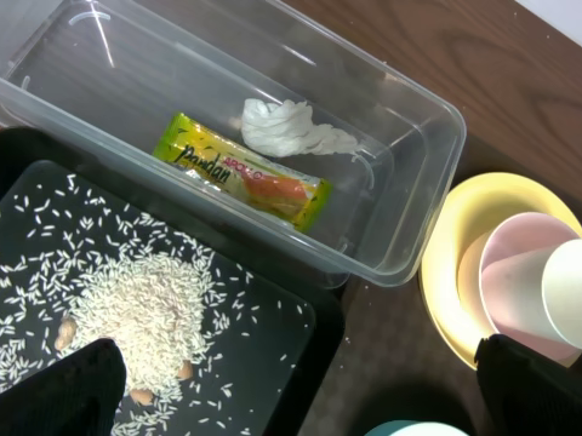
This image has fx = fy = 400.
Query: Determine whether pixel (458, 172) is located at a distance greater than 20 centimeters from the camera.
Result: yes
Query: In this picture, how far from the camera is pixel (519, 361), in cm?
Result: 7.9 centimeters
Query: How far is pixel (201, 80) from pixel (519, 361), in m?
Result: 0.317 meters
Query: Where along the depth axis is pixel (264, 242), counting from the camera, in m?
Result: 0.302 meters
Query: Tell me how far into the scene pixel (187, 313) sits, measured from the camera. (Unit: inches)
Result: 11.6 inches
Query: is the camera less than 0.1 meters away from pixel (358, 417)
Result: no
